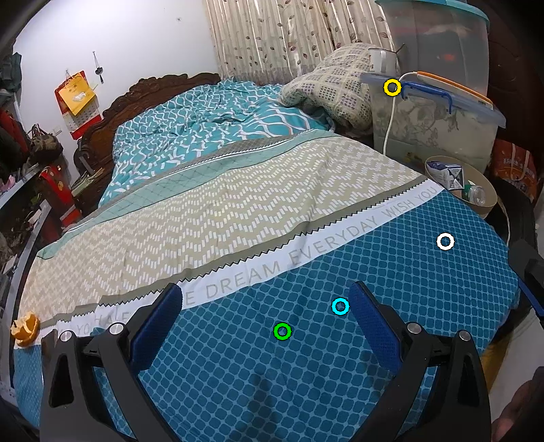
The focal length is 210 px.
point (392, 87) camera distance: 16 inches
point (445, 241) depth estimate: 9 inches
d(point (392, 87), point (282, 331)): 25 inches
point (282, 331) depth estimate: 8 inches
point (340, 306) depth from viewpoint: 8 inches
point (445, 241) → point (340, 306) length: 7 inches
